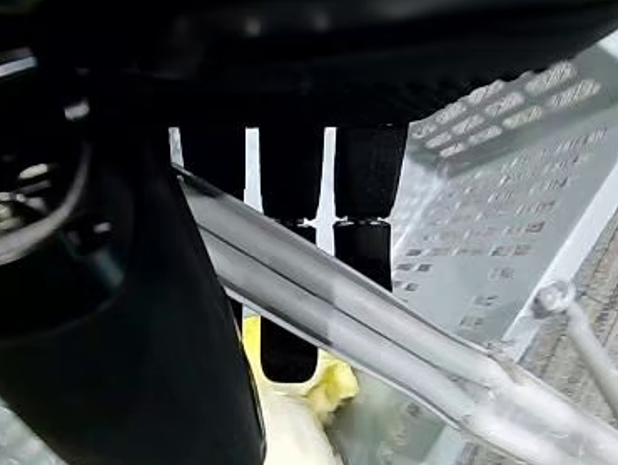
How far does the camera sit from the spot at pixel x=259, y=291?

4.1 inches

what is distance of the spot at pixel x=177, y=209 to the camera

2.5 inches

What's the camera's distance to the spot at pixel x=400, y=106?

2.9 inches

